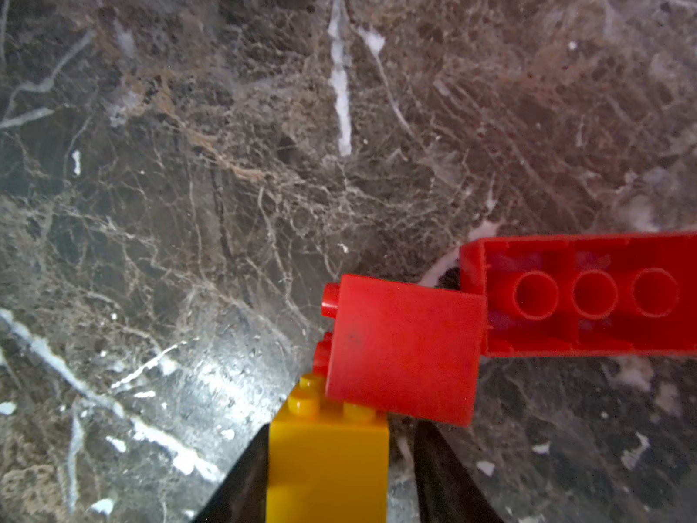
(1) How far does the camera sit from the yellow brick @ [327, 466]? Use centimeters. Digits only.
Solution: 7.4
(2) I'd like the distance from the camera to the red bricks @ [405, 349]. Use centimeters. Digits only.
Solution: 7.6
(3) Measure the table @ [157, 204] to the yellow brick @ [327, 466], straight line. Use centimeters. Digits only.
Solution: 10.6
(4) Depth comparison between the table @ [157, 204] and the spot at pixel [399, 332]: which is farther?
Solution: table @ [157, 204]
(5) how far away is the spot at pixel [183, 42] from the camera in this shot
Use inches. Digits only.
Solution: 4.6
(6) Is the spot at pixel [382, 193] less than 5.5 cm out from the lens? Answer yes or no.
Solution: no
